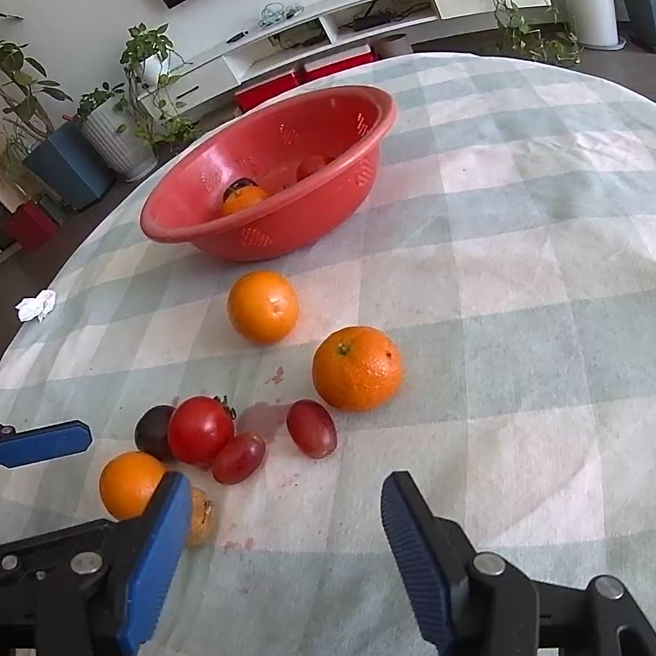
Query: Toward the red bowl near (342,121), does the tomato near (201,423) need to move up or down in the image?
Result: up
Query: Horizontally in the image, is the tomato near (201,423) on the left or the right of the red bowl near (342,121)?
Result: left
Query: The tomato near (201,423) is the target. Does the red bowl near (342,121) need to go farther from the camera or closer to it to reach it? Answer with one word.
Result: closer
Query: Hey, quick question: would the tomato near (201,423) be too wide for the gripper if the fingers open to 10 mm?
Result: yes
